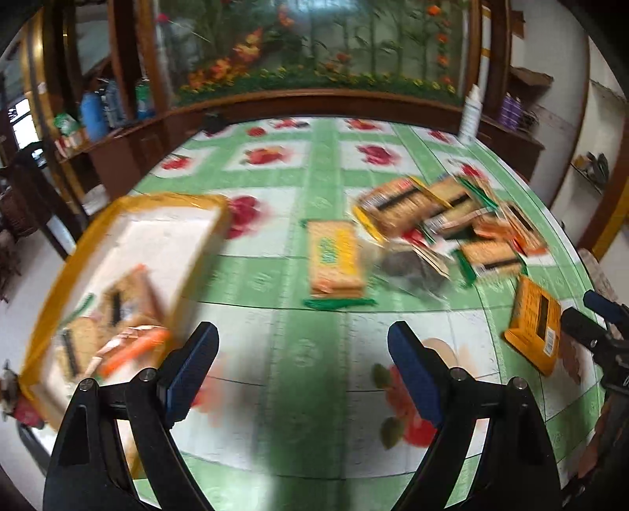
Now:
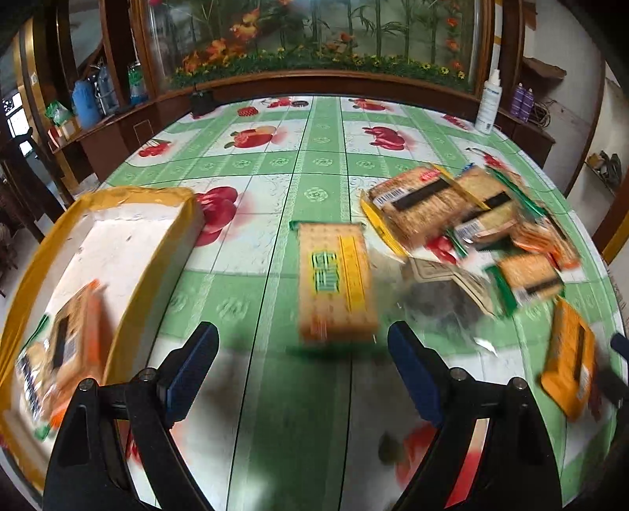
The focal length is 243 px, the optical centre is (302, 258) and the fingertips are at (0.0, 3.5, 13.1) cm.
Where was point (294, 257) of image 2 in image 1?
[304, 244]
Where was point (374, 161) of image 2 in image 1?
[364, 175]
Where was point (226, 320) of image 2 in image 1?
[256, 287]
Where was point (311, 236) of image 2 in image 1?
[316, 230]
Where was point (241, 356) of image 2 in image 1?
[270, 309]
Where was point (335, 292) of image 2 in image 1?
[334, 264]
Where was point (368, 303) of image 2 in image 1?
[357, 271]
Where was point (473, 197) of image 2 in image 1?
[438, 199]
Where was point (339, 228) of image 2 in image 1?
[336, 224]
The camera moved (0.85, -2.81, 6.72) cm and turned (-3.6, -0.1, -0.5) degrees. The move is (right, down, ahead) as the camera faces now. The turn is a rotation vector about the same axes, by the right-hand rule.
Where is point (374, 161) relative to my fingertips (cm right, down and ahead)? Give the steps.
Match in image 1: (364, 175)
Lens distortion: small
Corrected for the turn = (364, 175) rotated by (3.6, 0.1, 0.5) degrees = (367, 158)
Shift in x = 367 − 374 = -7 px, too small to triangulate
Depth ≈ 27.3 cm
Right of the camera ≈ 8.8 cm
Down from the camera ≈ -11.8 cm
From the fingertips = (right, down, depth) − fingertips = (8.8, -11.8, 27.3) − (0.0, 3.5, 13.1) = (8.8, -15.3, 14.2) cm
If I closed now, would that point be between the fingertips? no
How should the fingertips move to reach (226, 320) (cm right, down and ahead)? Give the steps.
Match in image 1: (256, 287)
Lens distortion: small
Corrected for the turn = (256, 287) rotated by (3.6, 0.1, 0.5) degrees = (257, 271)
Shift in y = 271 − 320 = -49 px
Pixels from centre = 271 − 258 = 13 px
Depth = (focal length × move down − pixels from centre × move ahead) / shift = (243 × (-2.81) − 13 × 6.72) / (-49) = (-682.83 − 87.36) / (-49) = -770.19 / (-49) = 15.7 cm
Right of the camera ≈ -5.2 cm
Down from the camera ≈ 4.2 cm
From the fingertips = (right, down, depth) − fingertips = (-5.2, 4.2, 15.7) − (0.0, 3.5, 13.1) = (-5.2, 0.7, 2.6) cm
If I closed now, would that point be between the fingertips? no
